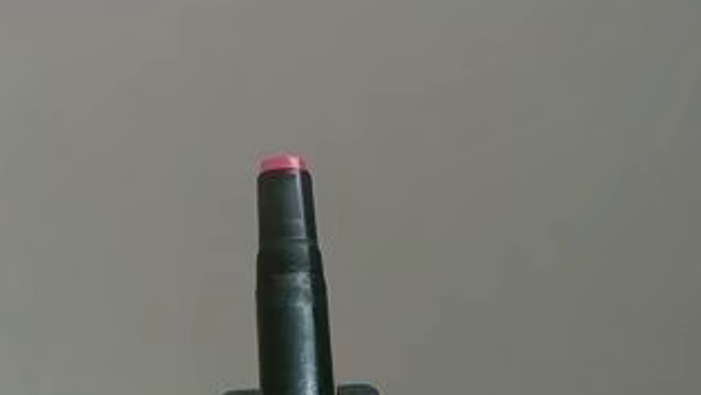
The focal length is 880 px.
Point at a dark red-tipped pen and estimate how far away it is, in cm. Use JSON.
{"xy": [293, 322], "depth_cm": 16.0}
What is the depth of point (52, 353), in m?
0.340
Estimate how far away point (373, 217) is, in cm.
30.6
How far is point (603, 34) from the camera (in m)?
0.282
